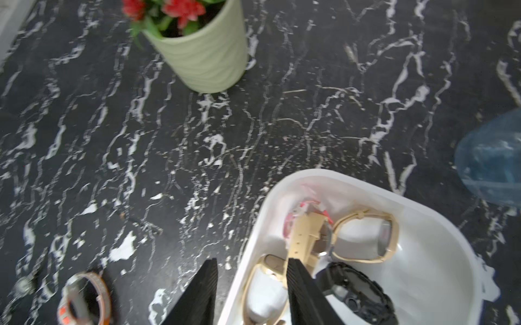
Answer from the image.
- Suppose the robot picks up the cream strap located at column 368, row 212, then the orange-and-white-strap watch located at column 71, row 296. Which way does its hand move between the picks, right or left?
- left
- If x were measured leftward from the right edge, which of the orange-and-white-strap watch located at column 71, row 296 and the image centre would have the higher x, the centre or the object?
- the object
- If the cream strap located at column 368, row 212 were knocked straight sideways toward the farther of the photo's left and right edges, which edge would it head for, right or left?
- left
